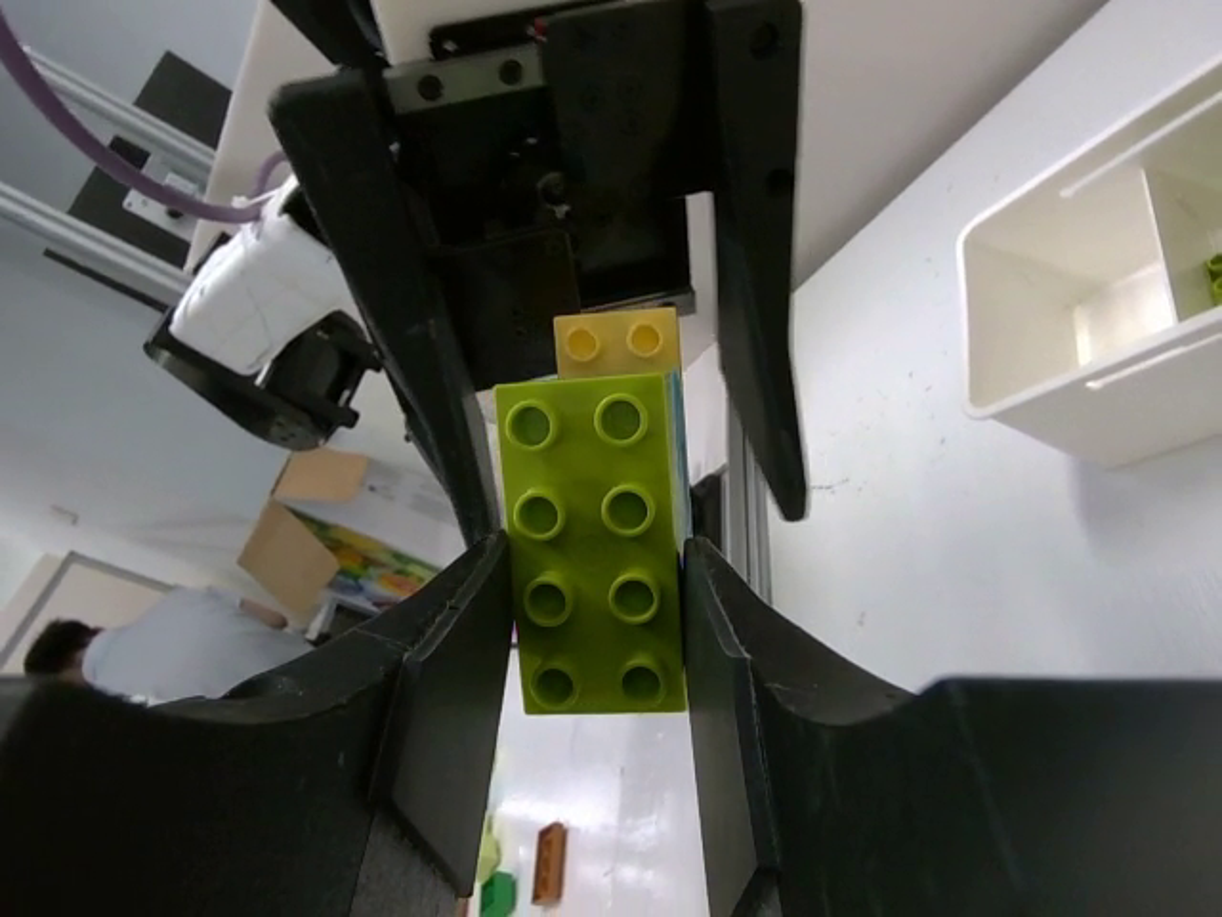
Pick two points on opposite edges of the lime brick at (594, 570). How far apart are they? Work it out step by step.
Real span ≈ 6.0 cm
Opposite edges: (582, 380), (604, 710)
Span in the image = sqrt((604 - 582)^2 + (710 - 380)^2) = 331 px
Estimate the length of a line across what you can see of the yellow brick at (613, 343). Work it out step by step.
Real span ≈ 2.5 cm
Opposite edges: (555, 348), (679, 338)
Span in the image = sqrt((679 - 555)^2 + (348 - 338)^2) = 124 px
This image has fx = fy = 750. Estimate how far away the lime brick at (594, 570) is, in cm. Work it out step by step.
Depth = focal length * real span / span in the image = 750 * 6.0 / 331 = 13.6 cm
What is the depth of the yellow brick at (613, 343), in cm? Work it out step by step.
Depth = focal length * real span / span in the image = 750 * 2.5 / 124 = 15.1 cm
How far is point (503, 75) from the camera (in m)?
0.18
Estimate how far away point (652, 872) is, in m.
0.56
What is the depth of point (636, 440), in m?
0.13
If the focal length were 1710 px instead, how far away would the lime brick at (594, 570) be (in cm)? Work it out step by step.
Depth = focal length * real span / span in the image = 1710 * 6.0 / 331 = 31.0 cm
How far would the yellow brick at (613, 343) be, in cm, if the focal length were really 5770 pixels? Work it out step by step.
Depth = focal length * real span / span in the image = 5770 * 2.5 / 124 = 116.3 cm
